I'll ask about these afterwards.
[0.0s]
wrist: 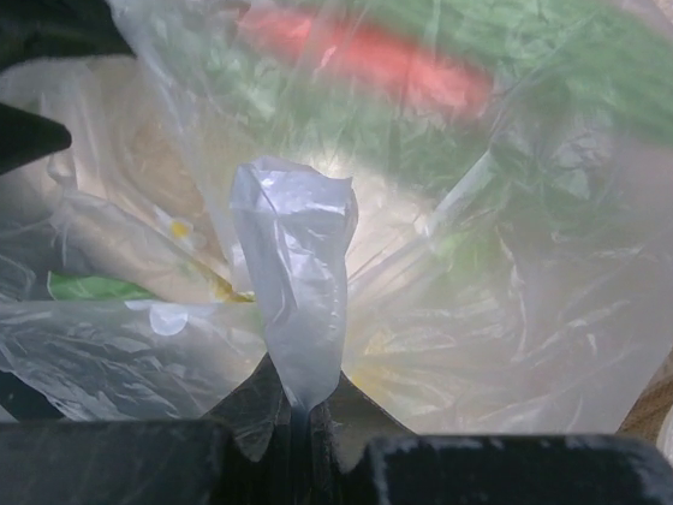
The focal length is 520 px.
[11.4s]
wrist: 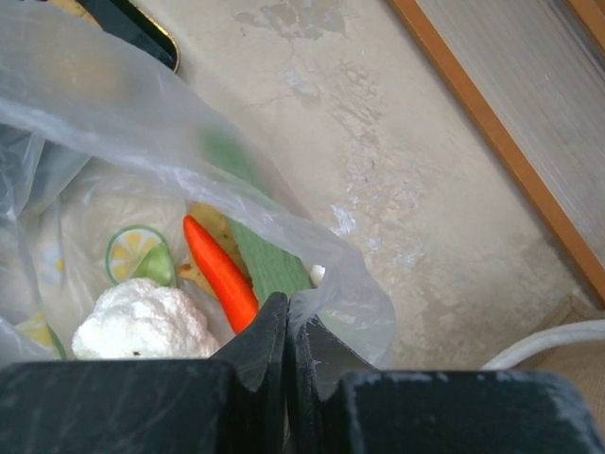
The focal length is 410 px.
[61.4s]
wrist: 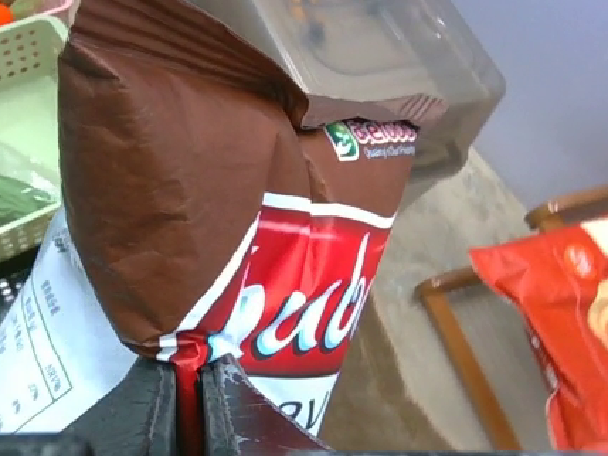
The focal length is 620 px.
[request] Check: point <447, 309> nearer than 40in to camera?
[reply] Yes
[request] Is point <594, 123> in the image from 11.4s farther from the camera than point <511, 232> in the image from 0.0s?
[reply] Yes
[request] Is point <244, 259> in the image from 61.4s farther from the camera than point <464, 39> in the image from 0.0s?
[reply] No
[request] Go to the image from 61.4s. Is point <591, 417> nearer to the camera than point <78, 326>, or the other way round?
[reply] Point <78, 326>
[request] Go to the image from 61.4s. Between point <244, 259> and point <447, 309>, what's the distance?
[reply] 21.8in
